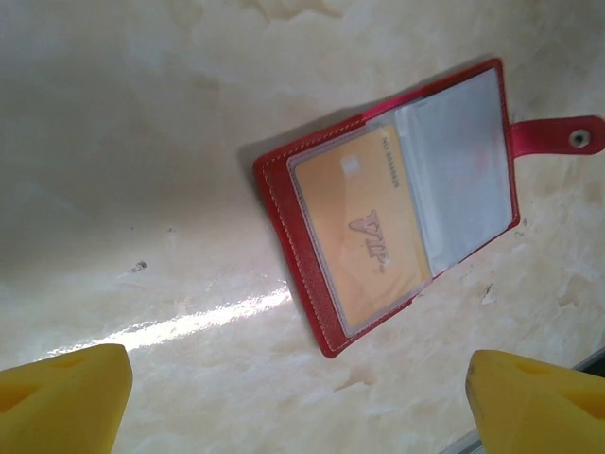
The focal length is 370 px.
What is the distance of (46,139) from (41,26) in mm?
35

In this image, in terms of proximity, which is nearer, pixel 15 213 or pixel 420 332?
pixel 15 213

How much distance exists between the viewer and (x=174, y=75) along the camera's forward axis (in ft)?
0.442

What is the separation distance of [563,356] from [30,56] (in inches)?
15.63

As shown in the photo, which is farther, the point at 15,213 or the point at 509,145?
the point at 509,145

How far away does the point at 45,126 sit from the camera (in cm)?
12.0

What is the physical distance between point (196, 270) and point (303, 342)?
0.218 ft

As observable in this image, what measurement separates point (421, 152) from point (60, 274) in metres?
0.164

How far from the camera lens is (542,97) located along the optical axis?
0.235 meters

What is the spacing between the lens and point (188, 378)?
0.157m

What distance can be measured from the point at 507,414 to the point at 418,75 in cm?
16.1

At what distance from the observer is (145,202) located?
0.138 metres

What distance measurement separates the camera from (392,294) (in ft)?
0.628

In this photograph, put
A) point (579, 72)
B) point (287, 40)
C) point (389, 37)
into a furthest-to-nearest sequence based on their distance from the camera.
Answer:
point (579, 72) → point (389, 37) → point (287, 40)

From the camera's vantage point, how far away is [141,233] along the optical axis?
139 mm

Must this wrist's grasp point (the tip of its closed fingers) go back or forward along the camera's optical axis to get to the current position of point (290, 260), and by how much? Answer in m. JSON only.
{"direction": "forward", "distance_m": 0.070}

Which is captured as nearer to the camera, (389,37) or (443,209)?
(389,37)

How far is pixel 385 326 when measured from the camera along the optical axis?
0.205 m

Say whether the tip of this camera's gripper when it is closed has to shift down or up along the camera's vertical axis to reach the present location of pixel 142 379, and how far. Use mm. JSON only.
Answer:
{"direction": "down", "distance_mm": 26}

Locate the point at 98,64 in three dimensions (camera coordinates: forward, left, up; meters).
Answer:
(0.123, 0.066, 0.055)

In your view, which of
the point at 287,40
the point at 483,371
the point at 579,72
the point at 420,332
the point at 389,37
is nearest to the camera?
the point at 483,371

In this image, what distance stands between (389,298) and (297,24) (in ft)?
0.443

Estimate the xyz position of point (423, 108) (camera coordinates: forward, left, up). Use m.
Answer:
(0.182, -0.063, 0.060)

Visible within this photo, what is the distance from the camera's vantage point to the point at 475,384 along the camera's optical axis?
0.091m

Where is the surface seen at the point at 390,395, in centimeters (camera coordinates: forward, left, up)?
(21.8, -5.6, -9.7)

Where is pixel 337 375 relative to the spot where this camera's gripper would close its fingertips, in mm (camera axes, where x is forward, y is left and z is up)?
(102, -21, -42)

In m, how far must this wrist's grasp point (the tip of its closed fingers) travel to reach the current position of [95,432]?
0.048
